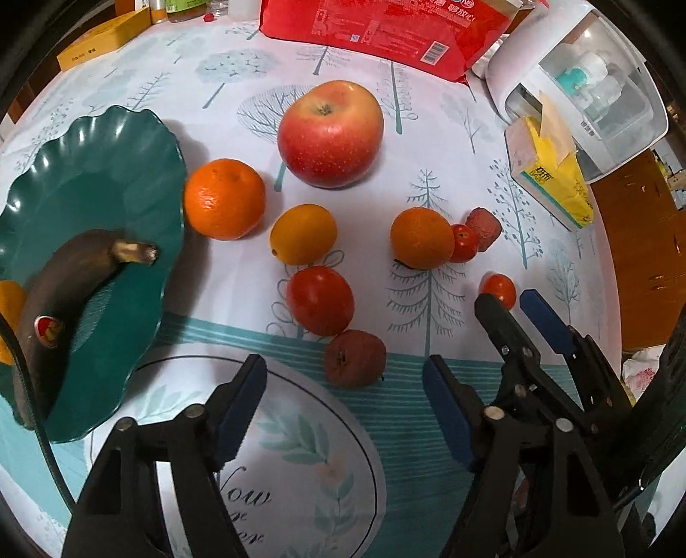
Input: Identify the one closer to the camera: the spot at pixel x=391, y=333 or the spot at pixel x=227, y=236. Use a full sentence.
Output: Looking at the spot at pixel x=391, y=333 and the spot at pixel x=227, y=236, what sits nearer the lens is the spot at pixel x=227, y=236.
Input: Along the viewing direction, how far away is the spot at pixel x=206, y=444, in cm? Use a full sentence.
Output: The distance from the camera to the spot at pixel x=206, y=444 is 6.2 cm.
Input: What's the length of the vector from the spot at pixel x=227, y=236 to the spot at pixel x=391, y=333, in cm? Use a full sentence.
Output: The spot at pixel x=227, y=236 and the spot at pixel x=391, y=333 sit about 10.9 cm from each other.
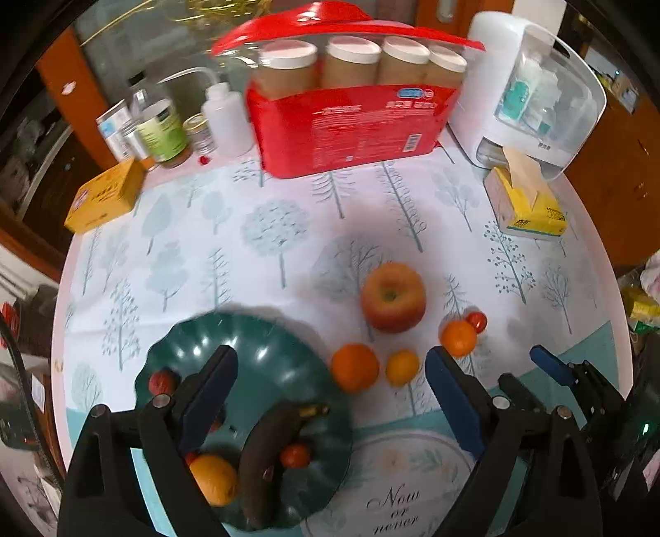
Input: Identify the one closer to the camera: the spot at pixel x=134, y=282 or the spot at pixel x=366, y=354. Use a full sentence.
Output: Looking at the spot at pixel x=134, y=282 and the spot at pixel x=366, y=354, what sits nearer the lens is the spot at pixel x=366, y=354.
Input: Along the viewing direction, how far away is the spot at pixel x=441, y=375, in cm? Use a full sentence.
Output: The distance from the camera to the spot at pixel x=441, y=375 is 9.2 cm.
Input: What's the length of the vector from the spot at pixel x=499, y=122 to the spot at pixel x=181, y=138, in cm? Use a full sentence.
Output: The spot at pixel x=499, y=122 and the spot at pixel x=181, y=138 sit about 50.4 cm from each other.
